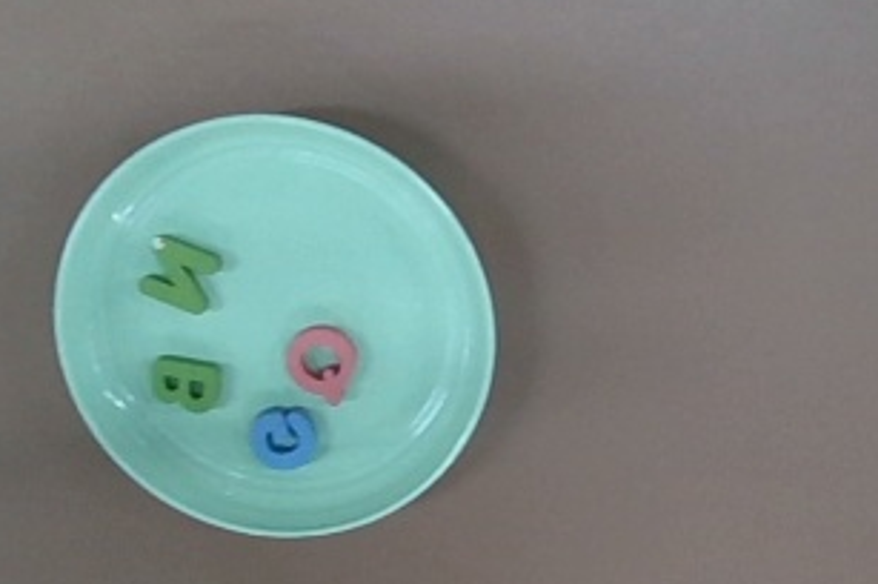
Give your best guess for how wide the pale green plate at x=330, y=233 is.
198 millimeters

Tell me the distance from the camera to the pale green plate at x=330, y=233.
508 millimeters

